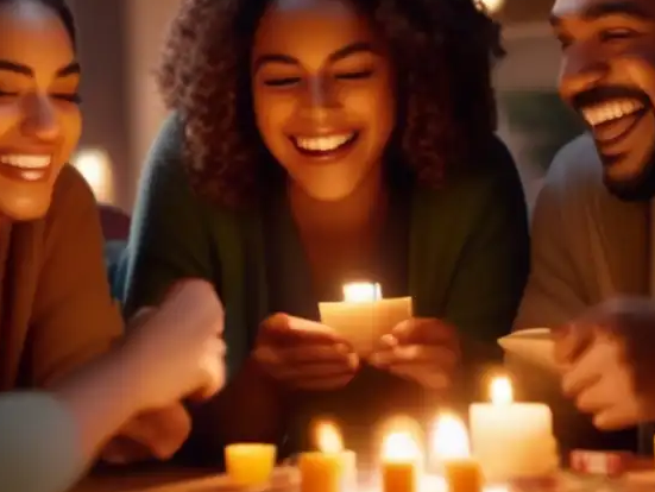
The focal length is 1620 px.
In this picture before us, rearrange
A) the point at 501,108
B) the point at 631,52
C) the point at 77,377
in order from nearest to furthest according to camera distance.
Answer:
the point at 77,377 → the point at 631,52 → the point at 501,108

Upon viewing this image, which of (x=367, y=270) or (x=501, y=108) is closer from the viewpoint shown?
(x=367, y=270)

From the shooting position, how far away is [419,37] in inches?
67.9

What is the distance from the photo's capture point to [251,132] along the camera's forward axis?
1.80 m

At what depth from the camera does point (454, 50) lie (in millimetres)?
1798

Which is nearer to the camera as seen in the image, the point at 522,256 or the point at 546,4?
the point at 522,256

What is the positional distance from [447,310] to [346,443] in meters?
0.18

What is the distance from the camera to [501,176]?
1809 mm

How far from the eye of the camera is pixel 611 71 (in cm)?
160

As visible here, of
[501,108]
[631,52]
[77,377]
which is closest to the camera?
[77,377]

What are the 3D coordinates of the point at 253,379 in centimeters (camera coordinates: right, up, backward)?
(-8, -14, -169)

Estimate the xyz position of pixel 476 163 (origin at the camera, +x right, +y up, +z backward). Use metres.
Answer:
(0.17, 0.09, -1.80)

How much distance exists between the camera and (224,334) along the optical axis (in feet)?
5.82

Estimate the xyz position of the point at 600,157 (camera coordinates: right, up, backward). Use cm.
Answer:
(28, 9, -166)

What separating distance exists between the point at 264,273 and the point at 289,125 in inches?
7.3

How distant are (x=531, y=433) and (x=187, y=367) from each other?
0.30m

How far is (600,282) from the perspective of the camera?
1.68 meters

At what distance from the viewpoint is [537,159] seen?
310cm

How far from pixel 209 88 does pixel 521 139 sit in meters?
1.49

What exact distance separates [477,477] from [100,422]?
262 mm

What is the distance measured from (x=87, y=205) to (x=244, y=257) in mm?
227

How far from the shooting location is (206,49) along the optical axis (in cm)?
180

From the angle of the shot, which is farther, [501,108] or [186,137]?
[501,108]
